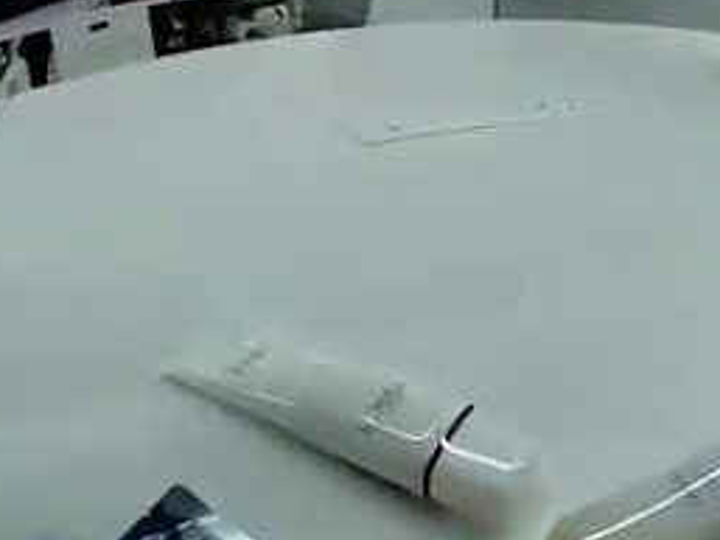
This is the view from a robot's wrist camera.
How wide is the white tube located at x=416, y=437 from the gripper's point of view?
4.0 cm.

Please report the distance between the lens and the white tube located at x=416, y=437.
22.8 cm.

